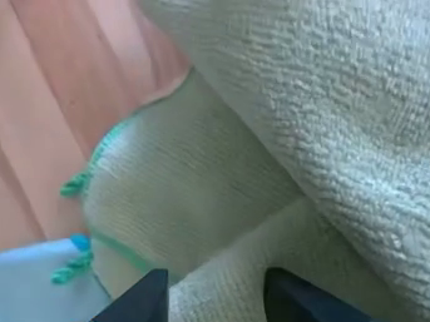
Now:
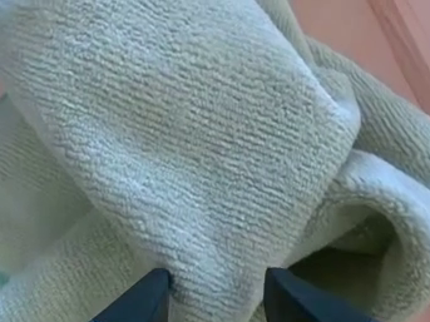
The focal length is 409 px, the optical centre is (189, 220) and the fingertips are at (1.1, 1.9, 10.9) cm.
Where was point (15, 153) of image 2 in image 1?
[204, 143]
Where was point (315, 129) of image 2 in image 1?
out of view
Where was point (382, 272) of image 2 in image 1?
out of view
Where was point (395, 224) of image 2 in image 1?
out of view
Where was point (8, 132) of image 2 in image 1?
[197, 120]
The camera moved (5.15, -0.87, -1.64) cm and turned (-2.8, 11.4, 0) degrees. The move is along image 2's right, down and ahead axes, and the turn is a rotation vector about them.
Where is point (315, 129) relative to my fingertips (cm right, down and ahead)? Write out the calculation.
In image 1: out of view, so can't triangulate
Depth ≈ 12.4 cm
Right of the camera = (x − centre x) × depth / focal length = (315 − 189) × 12.4 / 409 = 3.8 cm
Down from the camera = (y − centre y) × depth / focal length = (129 − 220) × 12.4 / 409 = -2.8 cm
Offset = (right, down, depth) − fingertips = (3.8, -2.8, 12.4) − (1.1, 1.9, 10.9) = (2.7, -4.7, 1.5) cm
Would closing now pinch that exact spot? no
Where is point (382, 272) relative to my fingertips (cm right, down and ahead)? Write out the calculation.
In image 1: out of view, so can't triangulate
Depth ≈ 13.6 cm
Right of the camera = (x − centre x) × depth / focal length = (382 − 189) × 13.6 / 409 = 6.4 cm
Down from the camera = (y − centre y) × depth / focal length = (272 − 220) × 13.6 / 409 = 1.7 cm
Offset = (right, down, depth) − fingertips = (6.4, 1.7, 13.6) − (1.1, 1.9, 10.9) = (5.3, -0.2, 2.7) cm
Would closing now pinch that exact spot? no
